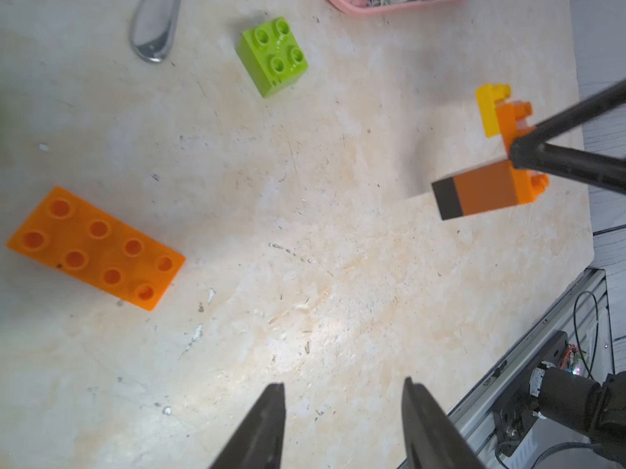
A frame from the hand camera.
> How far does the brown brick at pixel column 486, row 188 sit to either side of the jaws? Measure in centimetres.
10.4 cm to the right
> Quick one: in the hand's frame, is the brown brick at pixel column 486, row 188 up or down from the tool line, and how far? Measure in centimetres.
2.4 cm up
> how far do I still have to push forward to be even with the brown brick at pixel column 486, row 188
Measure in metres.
0.128 m
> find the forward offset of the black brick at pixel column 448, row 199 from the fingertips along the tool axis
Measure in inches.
5.8 in
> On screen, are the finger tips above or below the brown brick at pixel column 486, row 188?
Below
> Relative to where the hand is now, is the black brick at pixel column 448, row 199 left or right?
Right
